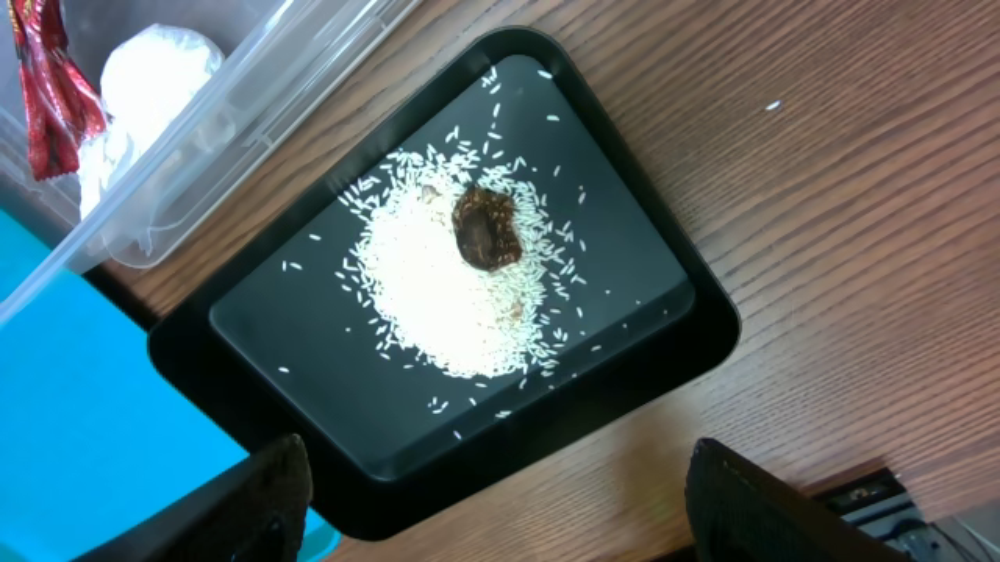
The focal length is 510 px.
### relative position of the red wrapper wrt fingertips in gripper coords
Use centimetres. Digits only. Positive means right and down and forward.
-20.2, -4.3, 17.1

